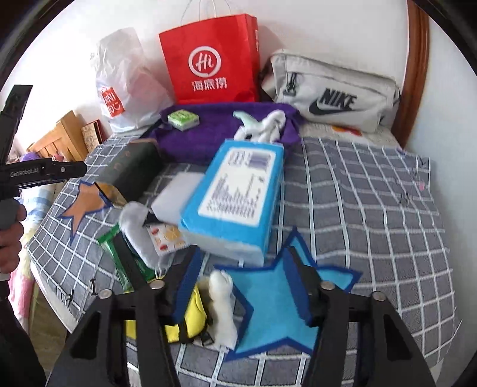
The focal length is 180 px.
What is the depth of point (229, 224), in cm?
17.5
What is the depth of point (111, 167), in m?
0.26
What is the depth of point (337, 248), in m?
0.19
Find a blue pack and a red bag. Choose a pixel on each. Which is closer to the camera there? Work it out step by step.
Blue pack: at (227, 215), depth ≈ 18.1 cm
Red bag: at (212, 58), depth ≈ 33.5 cm
Depths: 18.1 < 33.5
Answer: blue pack
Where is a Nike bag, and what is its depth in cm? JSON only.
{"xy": [333, 94], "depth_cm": 32.8}
